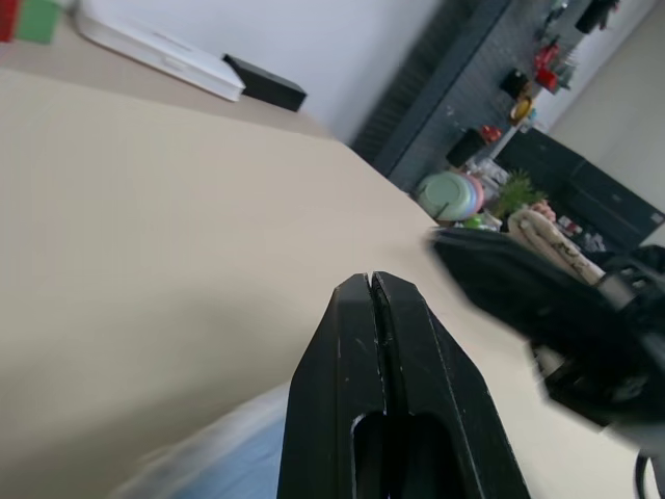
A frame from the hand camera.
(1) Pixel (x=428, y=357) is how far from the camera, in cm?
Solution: About 6.6 cm.
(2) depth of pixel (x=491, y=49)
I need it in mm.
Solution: Looks like 1025 mm.
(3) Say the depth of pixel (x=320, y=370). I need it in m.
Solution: It's roughly 0.065 m from the lens.
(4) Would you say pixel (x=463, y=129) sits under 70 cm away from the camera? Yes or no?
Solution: no
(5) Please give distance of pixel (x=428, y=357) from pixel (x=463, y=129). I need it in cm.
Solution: Somewhere around 132.5 cm.
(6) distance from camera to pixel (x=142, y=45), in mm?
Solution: 473 mm or so.
